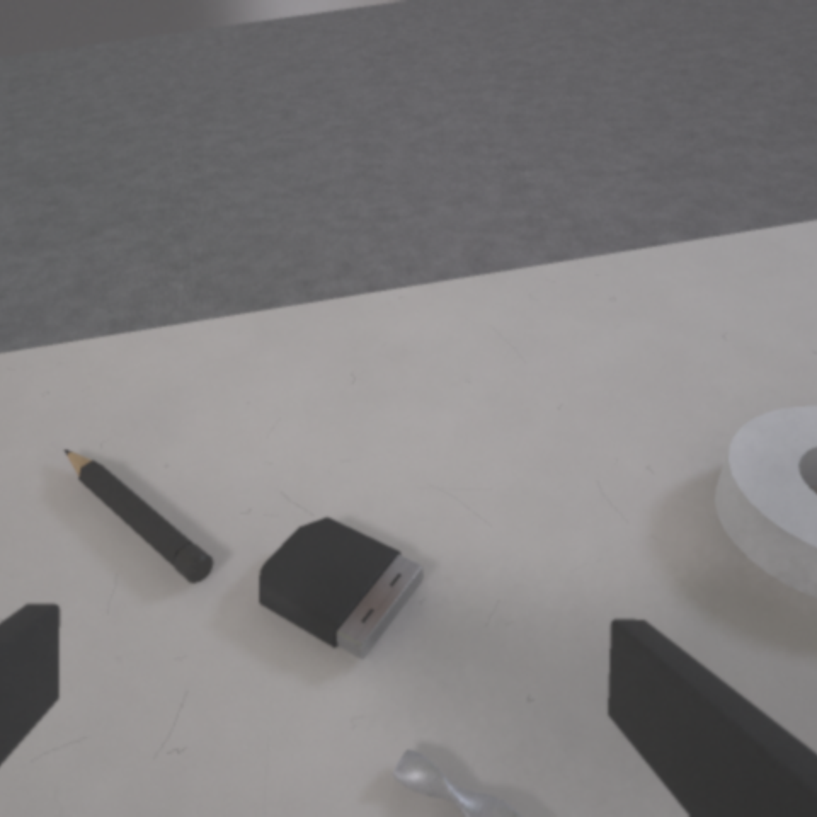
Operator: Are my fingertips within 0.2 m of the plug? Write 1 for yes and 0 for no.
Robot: 1
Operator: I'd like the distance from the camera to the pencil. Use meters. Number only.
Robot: 0.255
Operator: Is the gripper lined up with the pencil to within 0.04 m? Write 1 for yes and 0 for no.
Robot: 0
